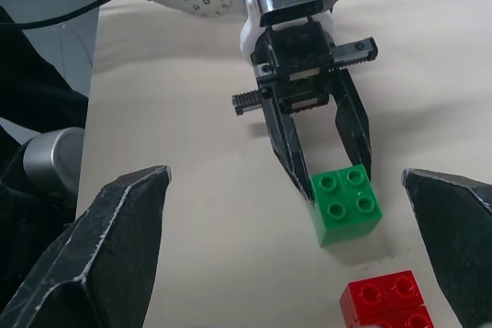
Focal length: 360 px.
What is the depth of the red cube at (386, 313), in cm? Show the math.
Physical size ~ 3.9 cm
Edge pixels: (345, 323), (424, 305)
Apparent size = sqrt((424 - 345)**2 + (323 - 305)**2) = 81 px
Distance = focal length * physical size / apparent size = 360 * 3.9 / 81 = 17.3 cm
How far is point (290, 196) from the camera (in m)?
0.224
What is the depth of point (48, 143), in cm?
39.1
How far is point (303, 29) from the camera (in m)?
0.208
